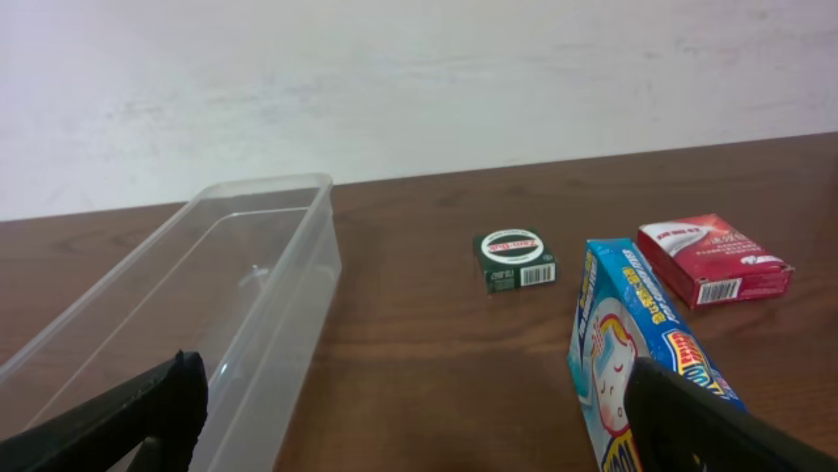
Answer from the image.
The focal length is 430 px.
Which side of the image centre has room free of the red box at column 716, row 268, right or left?
=> left
Would turning the camera to the right make the blue pack drift toward the edge of the frame?
=> no
